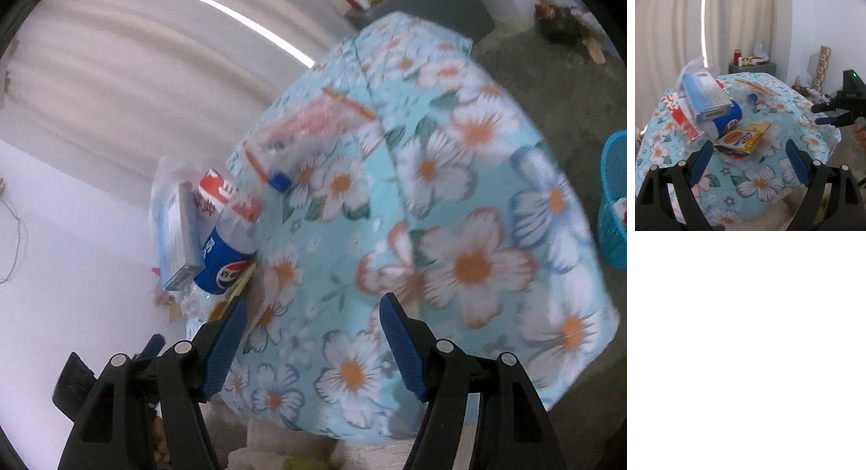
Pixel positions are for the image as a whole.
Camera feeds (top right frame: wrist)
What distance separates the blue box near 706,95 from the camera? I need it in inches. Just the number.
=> 7.4
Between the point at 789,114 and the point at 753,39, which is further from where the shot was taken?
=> point at 753,39
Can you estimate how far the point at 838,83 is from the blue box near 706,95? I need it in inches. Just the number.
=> 74.4
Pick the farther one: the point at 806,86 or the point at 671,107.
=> point at 806,86
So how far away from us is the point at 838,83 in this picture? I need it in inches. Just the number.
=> 50.1
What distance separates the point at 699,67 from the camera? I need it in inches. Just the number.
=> 9.7
